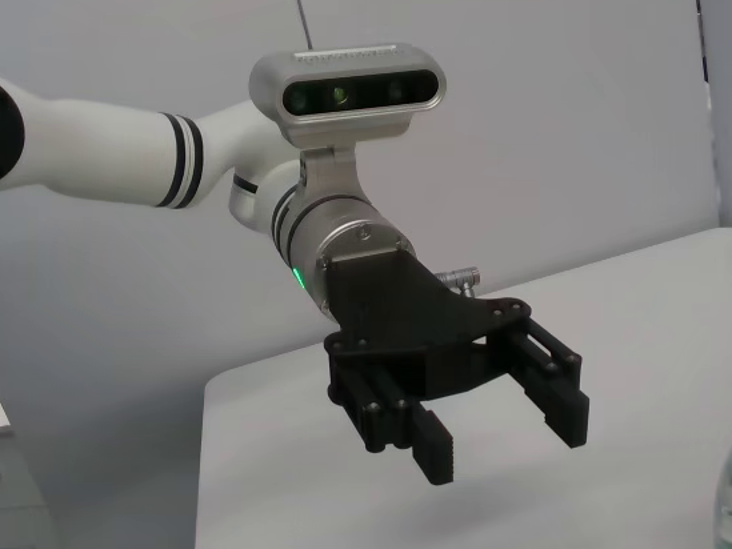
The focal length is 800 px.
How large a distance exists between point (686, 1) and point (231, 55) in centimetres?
45.8

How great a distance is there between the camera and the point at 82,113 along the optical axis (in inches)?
17.82

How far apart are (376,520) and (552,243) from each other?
1.431 feet

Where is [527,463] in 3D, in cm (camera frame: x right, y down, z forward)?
(11.0, 12.9, 55.0)

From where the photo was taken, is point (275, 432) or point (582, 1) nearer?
point (275, 432)

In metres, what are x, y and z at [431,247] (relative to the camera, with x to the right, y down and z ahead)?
(0.069, -0.029, 0.844)

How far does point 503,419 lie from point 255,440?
208mm

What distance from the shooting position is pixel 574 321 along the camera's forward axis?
0.74 m

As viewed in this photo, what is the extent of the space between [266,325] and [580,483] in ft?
1.35

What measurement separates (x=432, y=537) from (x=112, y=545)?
519 mm

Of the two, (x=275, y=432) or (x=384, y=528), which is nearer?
(x=384, y=528)

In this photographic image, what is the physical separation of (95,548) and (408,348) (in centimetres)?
67.6

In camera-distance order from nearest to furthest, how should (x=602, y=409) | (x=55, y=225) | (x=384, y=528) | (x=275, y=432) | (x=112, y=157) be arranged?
(x=112, y=157)
(x=384, y=528)
(x=602, y=409)
(x=275, y=432)
(x=55, y=225)

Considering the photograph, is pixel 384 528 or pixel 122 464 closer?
pixel 384 528

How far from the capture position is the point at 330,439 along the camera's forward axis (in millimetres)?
646

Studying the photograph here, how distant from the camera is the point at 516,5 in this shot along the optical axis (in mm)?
787

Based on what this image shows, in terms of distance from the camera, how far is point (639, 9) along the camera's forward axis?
81.3cm

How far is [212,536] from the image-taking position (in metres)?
0.56

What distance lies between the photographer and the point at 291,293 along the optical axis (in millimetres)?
832

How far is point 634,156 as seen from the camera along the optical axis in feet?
2.82

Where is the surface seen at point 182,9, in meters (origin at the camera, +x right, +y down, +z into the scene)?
(-0.164, -0.236, 0.732)

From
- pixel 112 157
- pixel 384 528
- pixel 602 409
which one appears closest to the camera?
pixel 112 157

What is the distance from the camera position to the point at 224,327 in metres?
0.83
